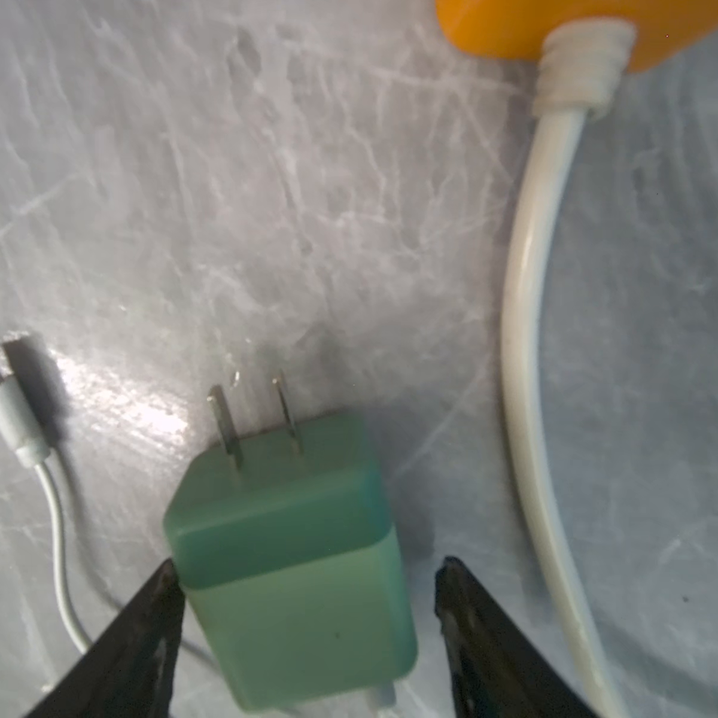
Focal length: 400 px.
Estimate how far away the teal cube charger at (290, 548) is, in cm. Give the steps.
Physical span ≈ 4.1 cm
Edge pixels: (179, 575), (392, 524)
Span in the image = √((392 - 179)² + (575 - 524)²) = 219 px
Depth = focal length · physical span / span in the image = 400 · 4.1 / 219 = 7.5 cm
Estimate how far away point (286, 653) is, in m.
0.08
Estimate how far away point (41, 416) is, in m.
0.09
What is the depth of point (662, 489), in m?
0.10
